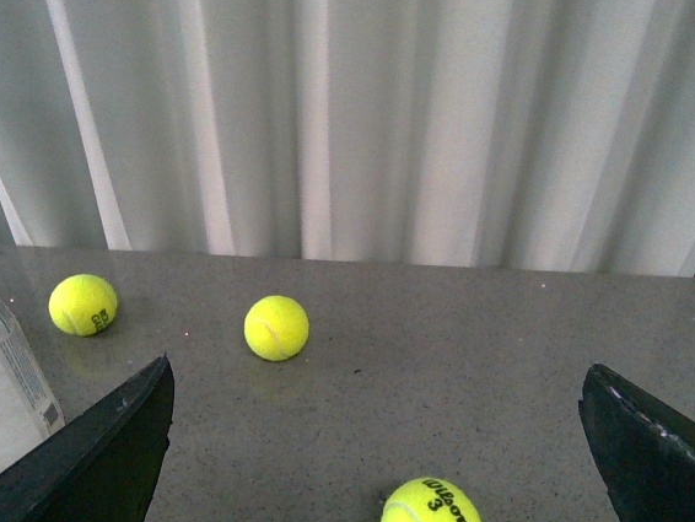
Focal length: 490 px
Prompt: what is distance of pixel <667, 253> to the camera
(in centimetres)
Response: about 68.8 cm

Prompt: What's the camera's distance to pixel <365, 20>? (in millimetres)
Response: about 547 mm

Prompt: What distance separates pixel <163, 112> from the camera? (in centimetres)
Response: about 62.9 cm

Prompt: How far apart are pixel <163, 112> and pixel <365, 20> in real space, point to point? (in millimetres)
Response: about 282 mm

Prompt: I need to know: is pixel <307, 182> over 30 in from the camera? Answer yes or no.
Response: no

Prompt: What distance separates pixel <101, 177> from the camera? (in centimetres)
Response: about 64.4 cm

